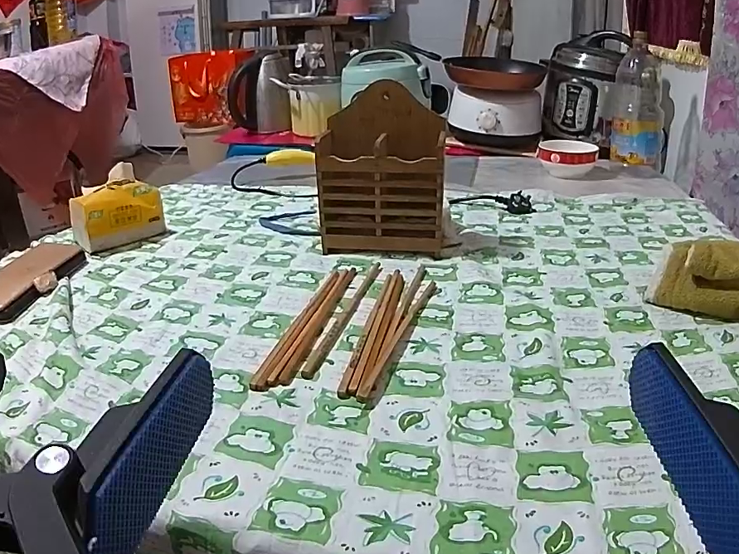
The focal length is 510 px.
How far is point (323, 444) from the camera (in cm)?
29.4
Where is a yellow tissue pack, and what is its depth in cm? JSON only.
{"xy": [120, 212], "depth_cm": 57.7}
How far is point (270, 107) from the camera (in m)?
1.318
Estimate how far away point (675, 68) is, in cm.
109.0
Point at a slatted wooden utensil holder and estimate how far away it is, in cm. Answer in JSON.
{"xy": [382, 149], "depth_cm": 57.3}
